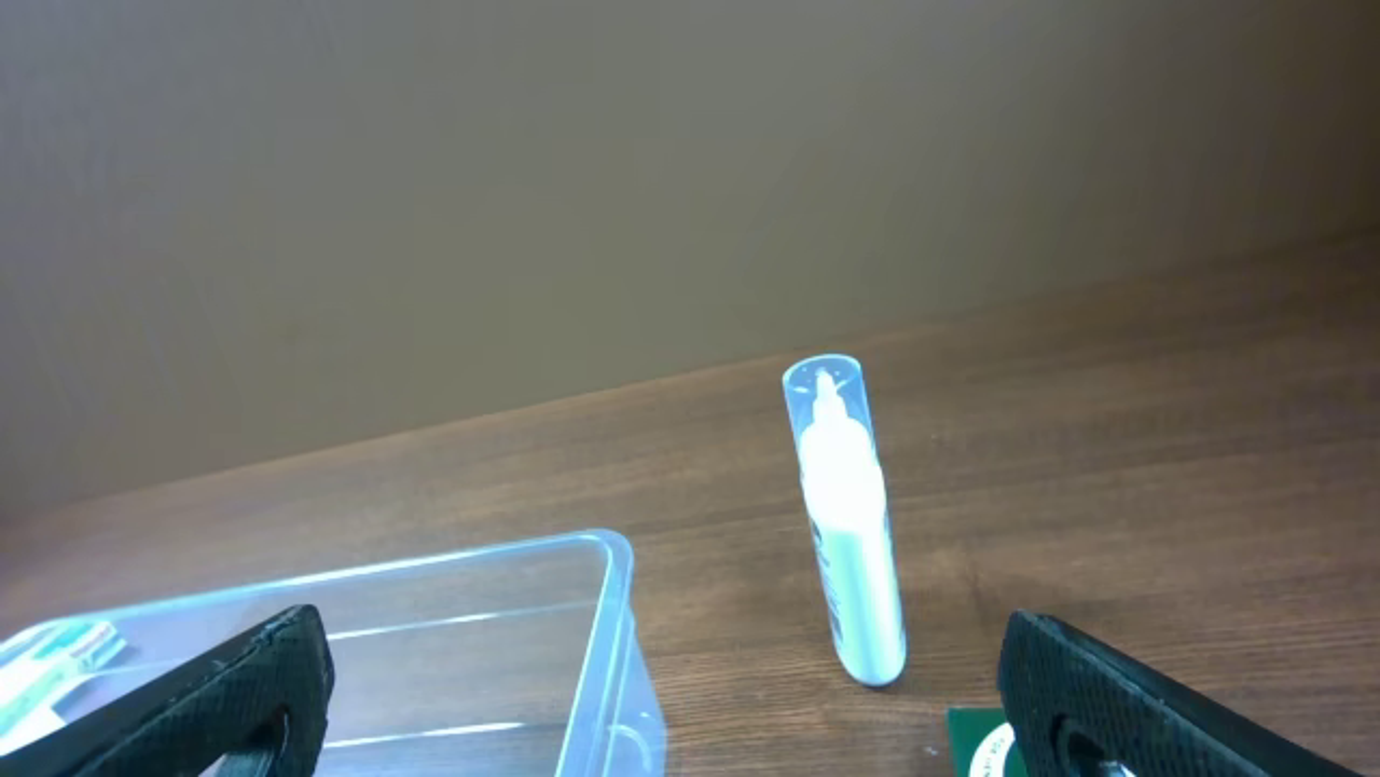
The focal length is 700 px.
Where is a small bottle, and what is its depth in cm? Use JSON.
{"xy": [826, 391], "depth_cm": 26.1}
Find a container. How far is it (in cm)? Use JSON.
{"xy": [490, 670], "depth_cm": 32.0}
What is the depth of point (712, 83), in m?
0.523
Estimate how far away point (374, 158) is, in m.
0.571
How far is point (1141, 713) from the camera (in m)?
0.069
